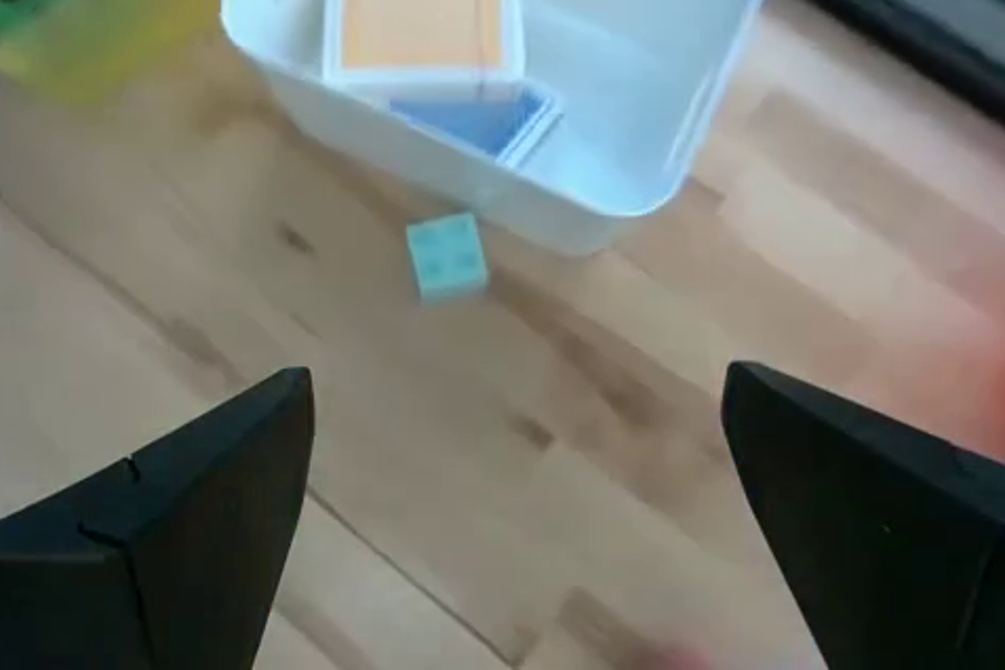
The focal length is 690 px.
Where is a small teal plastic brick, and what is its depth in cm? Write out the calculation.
Location: (447, 255)
Edges: (438, 217), (455, 295)
Span in pixels = √((455 - 438)² + (295 - 217)²) = 80 px
Real span ≈ 3.7 cm
Distance from the camera = focal length · real span / span in pixels = 690 · 3.7 / 80 = 31.9 cm
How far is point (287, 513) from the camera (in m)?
0.093
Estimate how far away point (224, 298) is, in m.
0.324
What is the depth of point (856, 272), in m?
0.336
